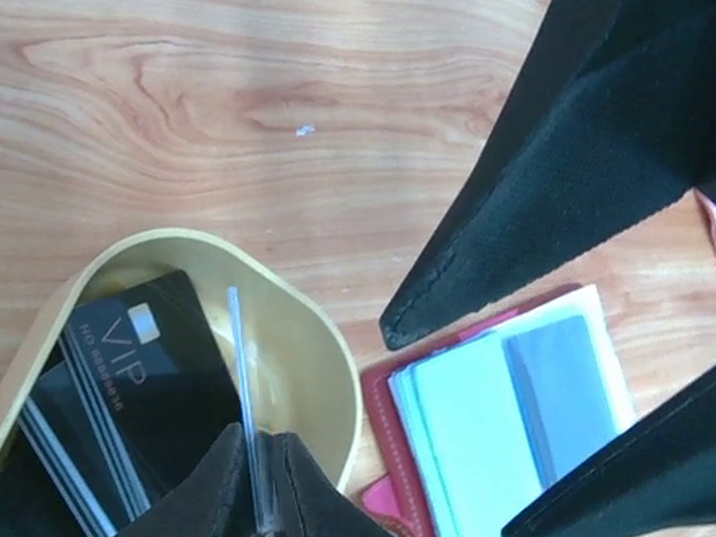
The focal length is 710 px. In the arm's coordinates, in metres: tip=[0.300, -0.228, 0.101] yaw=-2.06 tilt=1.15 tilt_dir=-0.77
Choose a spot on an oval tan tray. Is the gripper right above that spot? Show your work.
Oval tan tray: pixel (306, 397)
Where the gripper would land: (151, 455)
Error right in the image ≈ 0.058 m
Error up in the image ≈ 0.022 m
Image right, in the arm's axes = (cos(yaw), sin(yaw)) = (cos(-2.06), sin(-2.06)) = (-0.470, -0.883)
Image up, in the arm's axes = (-sin(yaw), cos(yaw)) = (0.883, -0.470)
Move = error right * image right + error up * image up = 0.058 * (-0.470, -0.883) + 0.022 * (0.883, -0.470) = (-0.008, -0.062) m
Goal = tip + move = (0.300, -0.228) + (-0.008, -0.062) = (0.292, -0.290) m
Distance to move = sqrt((-0.008)^2 + (-0.062)^2) = 0.063 m
Lined up (within 0.02 m)? 0.063 >= 0.02, so no
